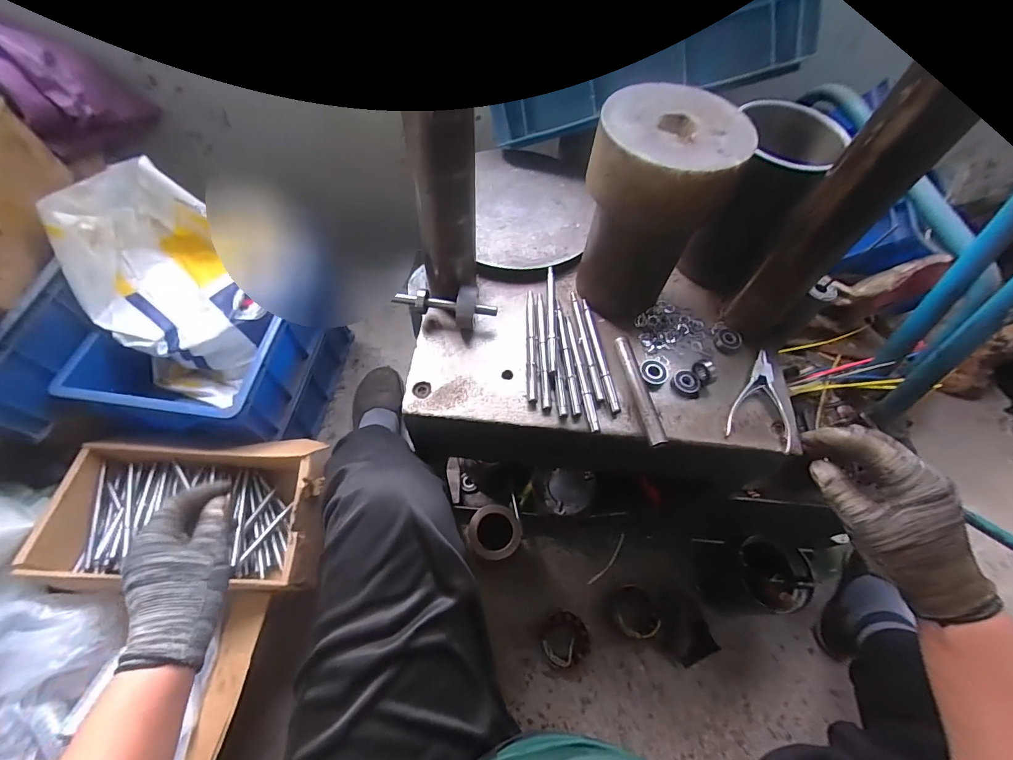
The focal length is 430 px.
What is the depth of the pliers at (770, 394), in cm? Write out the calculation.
Edges: (760, 350), (797, 453)
Actual span parallel to the image plane ≈ 12.9 cm
Apparent span = √((797 − 760)² + (453 − 350)²) = 109 px
Distance from the camera = focal length × actual span / apparent span = 430 × 12.9 / 109 = 50.9 cm
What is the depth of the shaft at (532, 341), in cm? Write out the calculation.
Edges: (531, 291), (532, 405)
Actual span parallel to the image plane ≈ 14.2 cm
Apparent span = √((532 − 531)² + (405 − 291)²) = 114 px
Distance from the camera = focal length × actual span / apparent span = 430 × 14.2 / 114 = 53.6 cm
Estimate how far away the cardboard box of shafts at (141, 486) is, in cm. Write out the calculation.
Edges: (19, 548), (318, 544)
Actual span parallel to the image plane ≈ 45.1 cm
Apparent span = √((318 − 19)² + (548 − 544)²) = 299 px
Distance from the camera = focal length × actual span / apparent span = 430 × 45.1 / 299 = 64.9 cm
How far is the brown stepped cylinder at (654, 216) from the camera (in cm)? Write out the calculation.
Edges: (717, 94), (594, 311)
Actual span parallel to the image plane ≈ 28.9 cm
Apparent span = √((717 − 594)² + (311 − 94)²) = 249 px
Distance from the camera = focal length × actual span / apparent span = 430 × 28.9 / 249 = 49.9 cm
